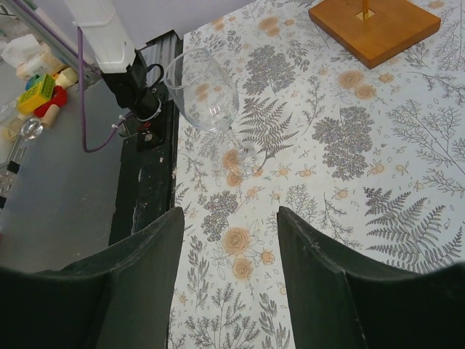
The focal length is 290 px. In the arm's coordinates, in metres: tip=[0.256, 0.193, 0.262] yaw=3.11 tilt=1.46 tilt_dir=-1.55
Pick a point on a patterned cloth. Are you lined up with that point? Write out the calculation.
Patterned cloth: at (364, 145)
Going straight down, the gripper lands at: (308, 297)
Offset right in the picture ≈ 0.108 m
Offset up in the picture ≈ 0.199 m
Picture right, in the arm's axes = (cos(yaw), sin(yaw)) = (cos(3.11), sin(3.11)) = (-1.000, 0.032)
Picture up, in the arm's axes = (-sin(yaw), cos(yaw)) = (-0.032, -1.000)
Move = offset right · picture right + offset up · picture up = 0.108 · (-1.000, 0.032) + 0.199 · (-0.032, -1.000) = (-0.114, -0.196) m
Goal = tip + move = (0.256, 0.193) + (-0.114, -0.196) = (0.142, -0.003) m
Distance to move = √((-0.114)² + (-0.196)²) = 0.227 m
Lined up (within 0.02 m)? 0.227 ≥ 0.02, so no
